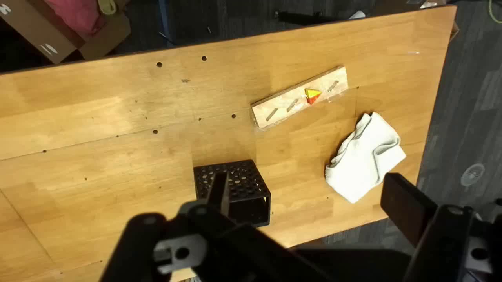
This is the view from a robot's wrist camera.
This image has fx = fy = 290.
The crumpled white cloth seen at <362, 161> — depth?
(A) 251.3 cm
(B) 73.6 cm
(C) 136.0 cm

B

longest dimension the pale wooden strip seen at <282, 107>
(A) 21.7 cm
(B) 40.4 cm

A

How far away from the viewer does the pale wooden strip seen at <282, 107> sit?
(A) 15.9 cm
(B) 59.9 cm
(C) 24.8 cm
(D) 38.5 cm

B

